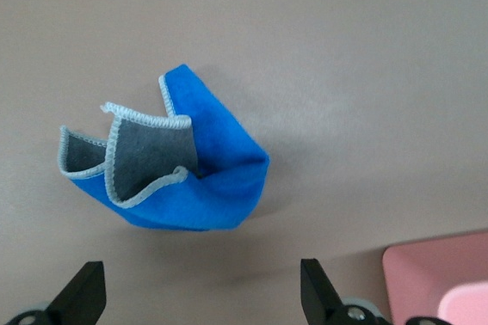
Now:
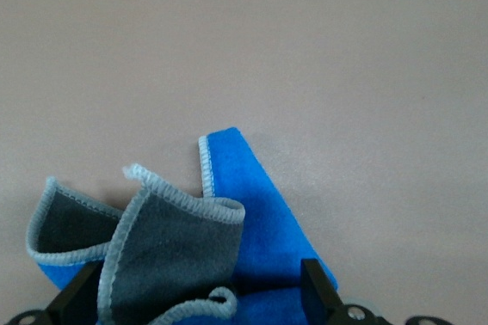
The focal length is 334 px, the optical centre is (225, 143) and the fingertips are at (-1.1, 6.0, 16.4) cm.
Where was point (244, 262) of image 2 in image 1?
[205, 156]
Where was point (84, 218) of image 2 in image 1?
[93, 151]
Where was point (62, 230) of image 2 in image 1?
[80, 160]
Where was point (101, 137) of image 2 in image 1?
[92, 92]
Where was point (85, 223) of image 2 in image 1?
[95, 155]
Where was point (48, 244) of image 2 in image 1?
[73, 168]
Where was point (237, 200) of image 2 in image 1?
[188, 115]
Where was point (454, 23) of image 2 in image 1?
out of view
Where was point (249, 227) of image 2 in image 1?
[202, 132]
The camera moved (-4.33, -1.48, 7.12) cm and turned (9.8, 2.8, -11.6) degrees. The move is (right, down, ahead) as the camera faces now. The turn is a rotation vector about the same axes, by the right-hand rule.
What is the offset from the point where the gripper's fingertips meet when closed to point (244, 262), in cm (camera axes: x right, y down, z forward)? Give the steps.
Match in image 1: (205, 156)
Lens distortion: small
Without the rotation = (205, 156) rotated by (-9.8, -2.8, 11.6) degrees = (180, 208)
Parallax in x = 180 - 244 = -64 px
Pixels from centre = 180 - 225 = -45 px
Depth = (focal length · move right - pixels from centre · move ahead) / parallax = (334 · (-4.33) - (-45) · 7.12) / (-64) = (-1446.22 - (-320.4)) / (-64) = -1125.82 / (-64) = 17.6 cm
Right of the camera = (x - centre x) · depth / focal length = (244 - 225) · 17.6 / 334 = 1.0 cm
Down from the camera = (y - centre y) · depth / focal length = (262 - 143) · 17.6 / 334 = 6.3 cm
From the fingertips = (right, down, depth) - fingertips = (1.0, 6.3, 17.6) - (-1.1, 6.0, 16.4) = (2.1, 0.3, 1.2) cm
Is that point where the fingertips would close? maybe
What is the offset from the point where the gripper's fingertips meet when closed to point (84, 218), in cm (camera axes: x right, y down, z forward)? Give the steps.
Match in image 1: (93, 151)
Lens distortion: small
Without the rotation = (93, 151) rotated by (-9.8, -2.8, 11.6) degrees = (67, 180)
Parallax in y = 180 - 218 = -38 px
Pixels from centre = 180 - 143 = 37 px
Depth = (focal length · move down - pixels from centre · move ahead) / parallax = (334 · (-1.48) - 37 · 7.12) / (-38) = (-494.32 - 263.44) / (-38) = -757.76 / (-38) = 19.9 cm
Right of the camera = (x - centre x) · depth / focal length = (84 - 225) · 19.9 / 334 = -8.4 cm
Down from the camera = (y - centre y) · depth / focal length = (218 - 143) · 19.9 / 334 = 4.5 cm
From the fingertips = (right, down, depth) - fingertips = (-8.4, 4.5, 19.9) - (-1.1, 6.0, 16.4) = (-7.3, -1.5, 3.5) cm
Is that point where the fingertips would close? no
